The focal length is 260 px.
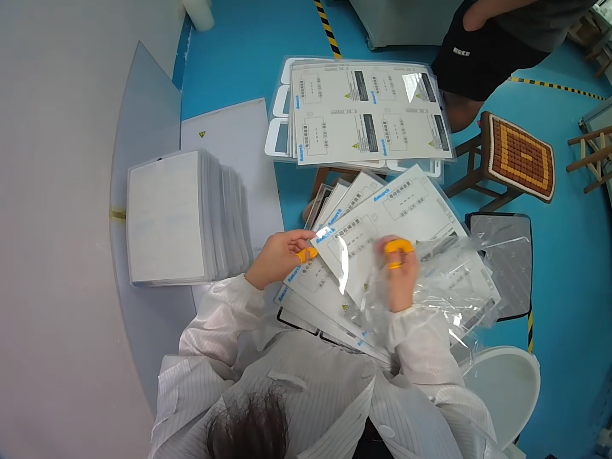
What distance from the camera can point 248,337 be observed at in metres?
0.49

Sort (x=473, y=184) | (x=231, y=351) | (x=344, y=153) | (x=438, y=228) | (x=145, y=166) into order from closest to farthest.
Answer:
(x=231, y=351), (x=438, y=228), (x=344, y=153), (x=145, y=166), (x=473, y=184)

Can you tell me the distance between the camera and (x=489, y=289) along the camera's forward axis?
45.1 cm

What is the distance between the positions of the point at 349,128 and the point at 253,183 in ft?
2.44

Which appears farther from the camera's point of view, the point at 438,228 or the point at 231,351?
the point at 438,228

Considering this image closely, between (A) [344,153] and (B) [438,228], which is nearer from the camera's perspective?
(B) [438,228]

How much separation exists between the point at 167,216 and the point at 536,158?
1.25m

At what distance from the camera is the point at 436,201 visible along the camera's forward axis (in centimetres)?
48.5

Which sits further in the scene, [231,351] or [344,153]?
[344,153]

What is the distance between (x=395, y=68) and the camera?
56.7 centimetres

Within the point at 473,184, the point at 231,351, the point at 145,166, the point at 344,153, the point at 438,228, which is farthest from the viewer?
the point at 473,184

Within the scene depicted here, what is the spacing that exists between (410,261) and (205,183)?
0.62 meters

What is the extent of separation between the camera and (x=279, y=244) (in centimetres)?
42.8

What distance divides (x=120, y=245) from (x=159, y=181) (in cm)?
25.8

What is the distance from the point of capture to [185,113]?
4.394ft

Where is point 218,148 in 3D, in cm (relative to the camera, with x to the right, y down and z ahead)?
(-45.1, -40.5, 123.0)

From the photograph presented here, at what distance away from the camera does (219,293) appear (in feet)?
1.26

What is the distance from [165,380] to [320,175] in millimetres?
688

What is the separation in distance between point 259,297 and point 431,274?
1.061ft

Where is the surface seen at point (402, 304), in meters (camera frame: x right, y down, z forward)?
(0.158, 0.124, 0.396)

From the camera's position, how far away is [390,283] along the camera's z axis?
40.2 cm

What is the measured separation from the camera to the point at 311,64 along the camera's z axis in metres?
0.58

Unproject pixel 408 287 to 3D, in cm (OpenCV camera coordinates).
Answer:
(16.7, 9.5, 39.6)
